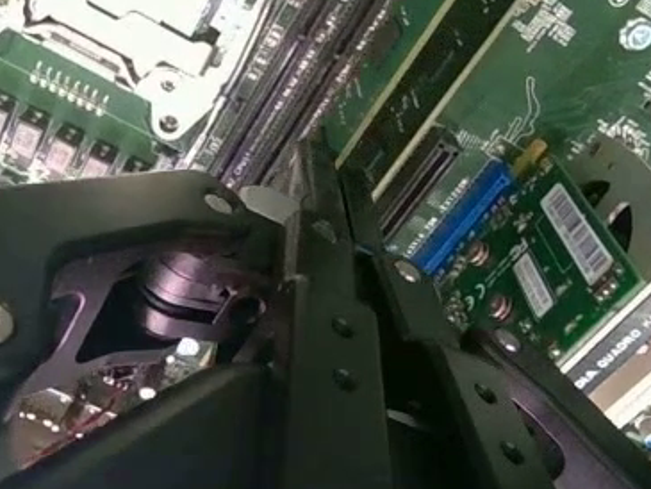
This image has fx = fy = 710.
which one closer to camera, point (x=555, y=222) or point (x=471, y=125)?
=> Point (x=555, y=222).
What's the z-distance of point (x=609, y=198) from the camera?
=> 0.162 metres.
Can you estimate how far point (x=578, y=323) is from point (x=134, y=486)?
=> 0.107 metres.
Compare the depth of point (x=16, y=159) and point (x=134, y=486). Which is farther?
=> Point (x=16, y=159).
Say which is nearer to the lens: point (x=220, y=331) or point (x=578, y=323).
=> Point (x=220, y=331).
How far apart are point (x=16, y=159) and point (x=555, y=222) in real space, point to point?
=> 0.147 metres.
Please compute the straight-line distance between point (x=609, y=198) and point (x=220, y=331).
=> 0.096 metres.
